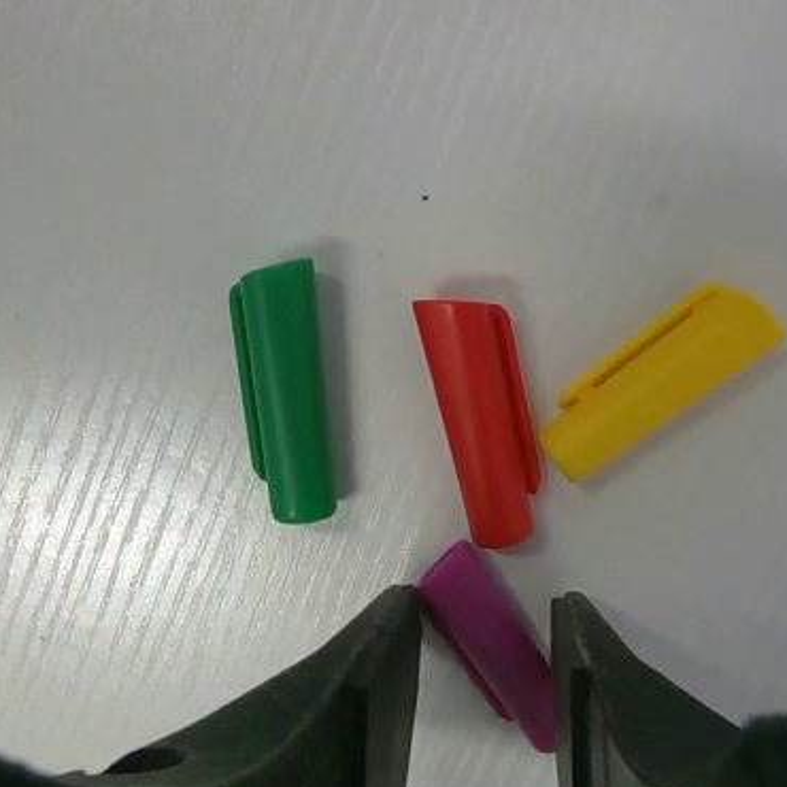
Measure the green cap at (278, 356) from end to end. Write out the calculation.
Actual span ≈ 4.0 cm
Edges: (269, 267), (296, 523)
Apparent span = √((296 - 269)² + (523 - 267)²) = 257 px
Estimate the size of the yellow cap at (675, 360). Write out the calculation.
Actual span ≈ 4.0 cm
Edges: (548, 449), (759, 302)
Apparent span = √((759 - 548)² + (449 - 302)²) = 257 px
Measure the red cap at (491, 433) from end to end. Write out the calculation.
Actual span ≈ 4.0 cm
Edges: (459, 301), (518, 541)
Apparent span = √((518 - 459)² + (541 - 301)²) = 247 px
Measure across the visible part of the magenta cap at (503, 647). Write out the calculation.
Actual span ≈ 1.3 cm
Edges: (469, 672), (528, 630)
Apparent span = √((528 - 469)² + (672 - 630)²) = 72 px
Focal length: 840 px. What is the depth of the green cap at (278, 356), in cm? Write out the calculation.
Depth = focal length × actual span / apparent span = 840 × 4.0 / 257 = 13.1 cm
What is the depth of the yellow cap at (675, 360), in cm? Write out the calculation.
Depth = focal length × actual span / apparent span = 840 × 4.0 / 257 = 13.1 cm
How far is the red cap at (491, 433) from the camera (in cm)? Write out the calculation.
Depth = focal length × actual span / apparent span = 840 × 4.0 / 247 = 13.6 cm
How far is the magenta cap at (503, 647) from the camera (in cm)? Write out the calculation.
Depth = focal length × actual span / apparent span = 840 × 1.3 / 72 = 15.2 cm
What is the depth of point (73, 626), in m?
0.149
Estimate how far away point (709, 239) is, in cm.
13.4
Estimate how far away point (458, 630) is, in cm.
14.3
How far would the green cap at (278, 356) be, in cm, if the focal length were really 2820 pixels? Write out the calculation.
Depth = focal length × actual span / apparent span = 2820 × 4.0 / 257 = 43.9 cm
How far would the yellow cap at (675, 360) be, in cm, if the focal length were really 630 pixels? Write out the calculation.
Depth = focal length × actual span / apparent span = 630 × 4.0 / 257 = 9.8 cm
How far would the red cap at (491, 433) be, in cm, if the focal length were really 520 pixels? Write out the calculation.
Depth = focal length × actual span / apparent span = 520 × 4.0 / 247 = 8.4 cm
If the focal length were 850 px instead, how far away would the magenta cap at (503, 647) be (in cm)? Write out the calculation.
Depth = focal length × actual span / apparent span = 850 × 1.3 / 72 = 15.3 cm
